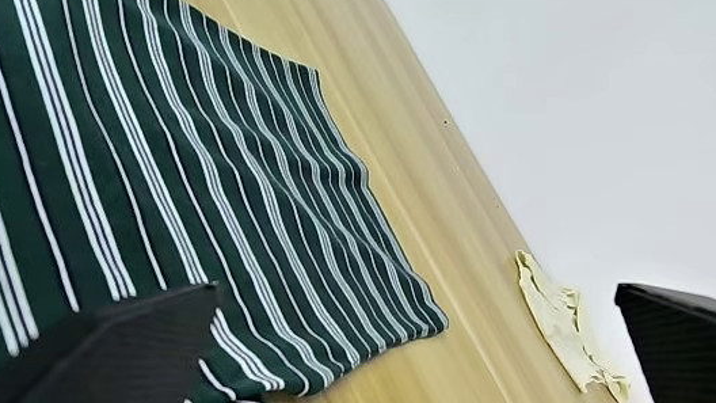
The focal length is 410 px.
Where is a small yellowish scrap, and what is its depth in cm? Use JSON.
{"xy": [564, 330], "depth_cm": 61.7}
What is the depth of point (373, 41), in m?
0.651
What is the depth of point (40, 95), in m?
0.174
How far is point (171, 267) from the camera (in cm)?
18.5
